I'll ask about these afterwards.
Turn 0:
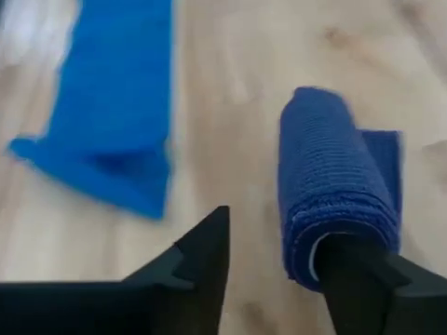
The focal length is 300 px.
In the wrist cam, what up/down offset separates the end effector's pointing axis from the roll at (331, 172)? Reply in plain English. A correction of 0.023 m up.
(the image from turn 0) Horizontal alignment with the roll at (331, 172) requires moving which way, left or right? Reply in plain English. Going by the photo, right.
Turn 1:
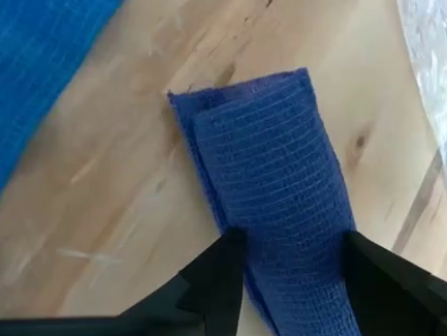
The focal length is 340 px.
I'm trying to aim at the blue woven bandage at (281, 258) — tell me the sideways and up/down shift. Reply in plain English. 0.004 m to the left and 0.003 m down, roughly.
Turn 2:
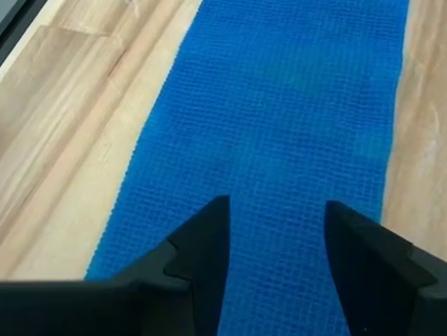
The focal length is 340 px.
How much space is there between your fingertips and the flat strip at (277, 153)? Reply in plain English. About 0.032 m.
